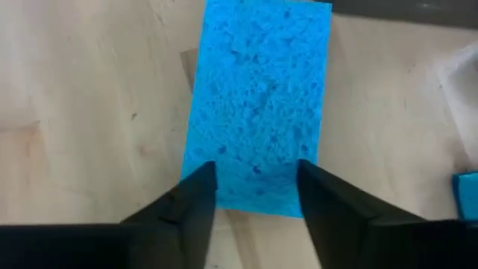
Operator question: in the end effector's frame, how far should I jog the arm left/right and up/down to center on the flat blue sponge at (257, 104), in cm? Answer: left: 0.2, up: 2.8
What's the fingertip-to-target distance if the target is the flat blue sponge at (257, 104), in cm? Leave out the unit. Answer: 3.3
